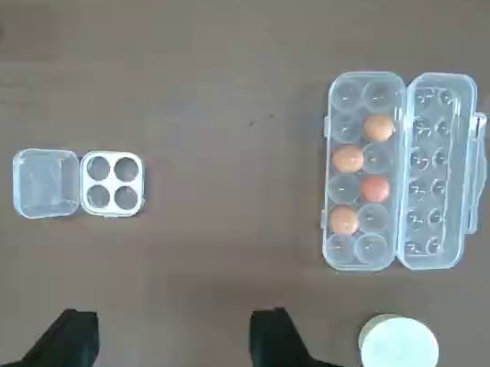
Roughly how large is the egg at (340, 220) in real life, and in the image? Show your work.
Physical size ≈ 4.3 cm
Edge pixels: (329, 220), (358, 220)
Apparent size = 358 − 329 = 29 px
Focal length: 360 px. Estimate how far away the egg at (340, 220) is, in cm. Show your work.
Distance from the camera = focal length × physical size / apparent size = 360 × 4.3 / 29 = 53.4 cm
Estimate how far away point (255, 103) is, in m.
0.578
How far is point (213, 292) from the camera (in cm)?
61.7
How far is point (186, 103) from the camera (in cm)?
58.7
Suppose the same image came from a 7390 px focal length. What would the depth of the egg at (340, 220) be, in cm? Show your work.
Distance from the camera = focal length × physical size / apparent size = 7390 × 4.3 / 29 = 1095.8 cm
